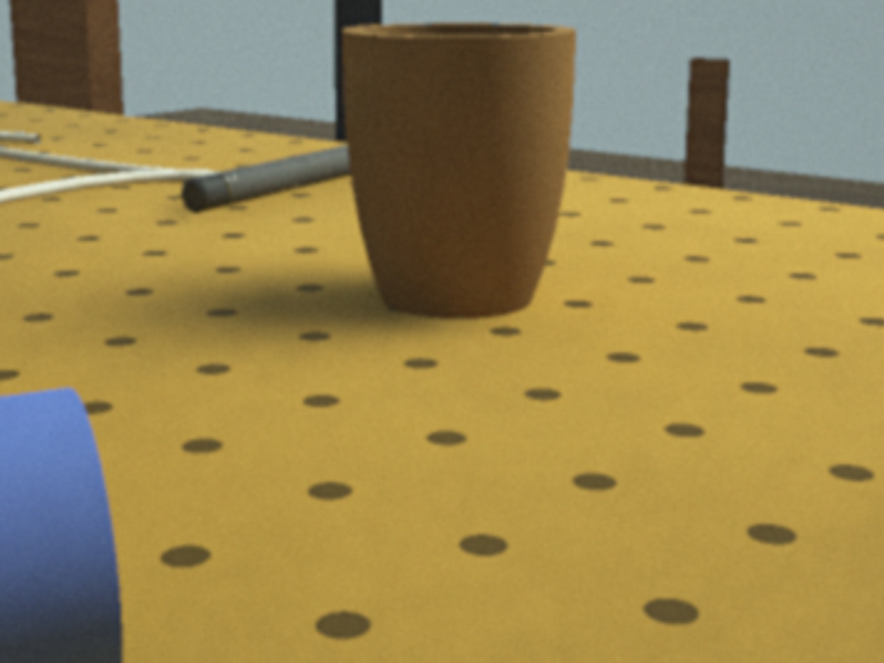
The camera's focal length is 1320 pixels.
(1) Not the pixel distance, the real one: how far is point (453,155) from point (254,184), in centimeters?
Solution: 15.1 cm.
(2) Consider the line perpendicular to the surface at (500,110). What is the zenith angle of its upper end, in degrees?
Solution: 89°.
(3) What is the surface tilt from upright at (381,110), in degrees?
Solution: 2°.
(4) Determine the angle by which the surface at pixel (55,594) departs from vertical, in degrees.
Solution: 12°.
